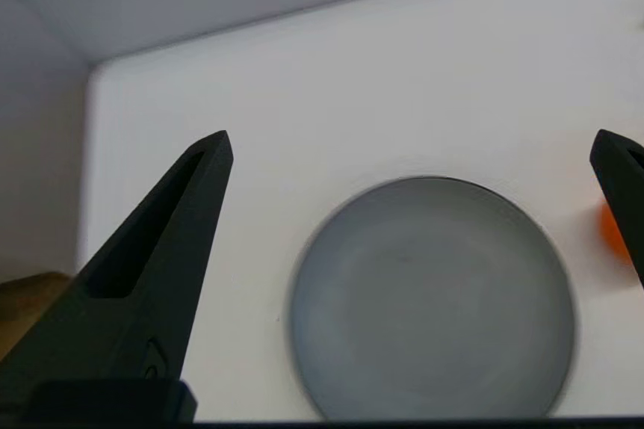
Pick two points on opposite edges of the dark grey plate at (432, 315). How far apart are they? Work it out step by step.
True size ≈ 22.1 cm
Opposite edges: (292, 299), (570, 296)
Size in pixels = √((570 − 292)² + (299 − 296)²) = 278 px
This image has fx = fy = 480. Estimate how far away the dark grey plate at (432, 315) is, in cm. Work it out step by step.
Depth = focal length × true size ÷ size in pixels = 480 × 22.1 ÷ 278 = 38.2 cm
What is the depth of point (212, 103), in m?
0.52
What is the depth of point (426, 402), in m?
0.36
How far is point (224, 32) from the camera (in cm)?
56.4
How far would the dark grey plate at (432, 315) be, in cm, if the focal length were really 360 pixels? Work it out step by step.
Depth = focal length × true size ÷ size in pixels = 360 × 22.1 ÷ 278 = 28.6 cm
